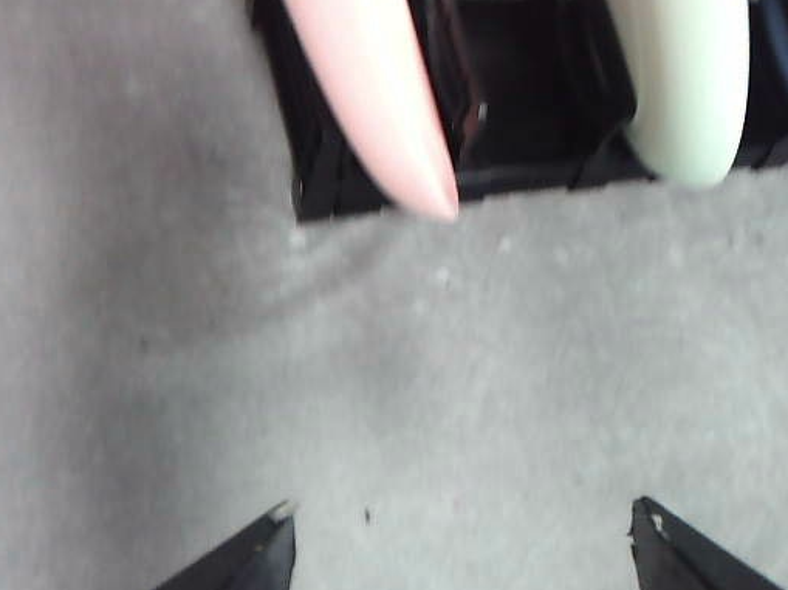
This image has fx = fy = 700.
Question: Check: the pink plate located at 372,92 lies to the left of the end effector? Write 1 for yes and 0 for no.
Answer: 1

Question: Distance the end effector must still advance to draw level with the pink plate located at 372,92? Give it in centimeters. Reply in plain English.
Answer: Along the gripper's pointing direction, the pink plate located at 372,92 lies ahead of the fingertips by 14.8 centimeters.

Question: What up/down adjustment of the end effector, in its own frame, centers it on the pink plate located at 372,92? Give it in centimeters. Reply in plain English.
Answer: Relative to where the jaws point in the wrist view, the pink plate located at 372,92 is 7.0 centimeters up.

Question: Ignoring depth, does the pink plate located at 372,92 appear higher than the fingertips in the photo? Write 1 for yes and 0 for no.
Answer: 1.

